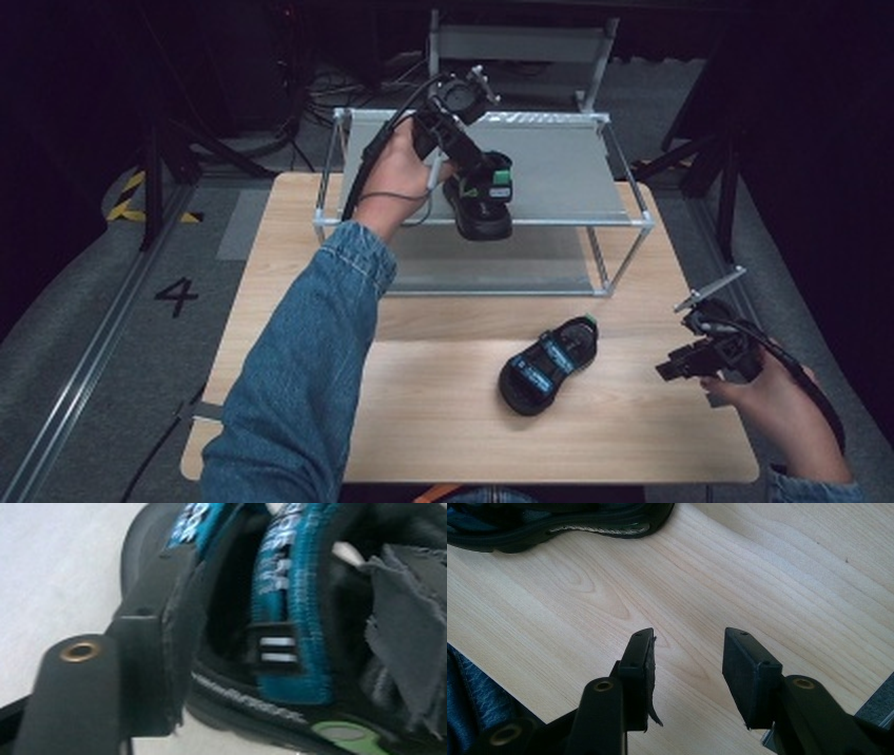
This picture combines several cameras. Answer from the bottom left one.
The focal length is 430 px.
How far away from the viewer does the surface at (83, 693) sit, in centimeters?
7.0 centimeters
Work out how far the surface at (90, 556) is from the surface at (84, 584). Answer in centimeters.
2.7 centimeters
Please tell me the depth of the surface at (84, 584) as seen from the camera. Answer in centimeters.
39.8 centimeters
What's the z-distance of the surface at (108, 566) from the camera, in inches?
15.7 inches
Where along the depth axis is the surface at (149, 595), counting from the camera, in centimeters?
9.1 centimeters
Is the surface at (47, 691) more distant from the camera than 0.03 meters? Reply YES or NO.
YES
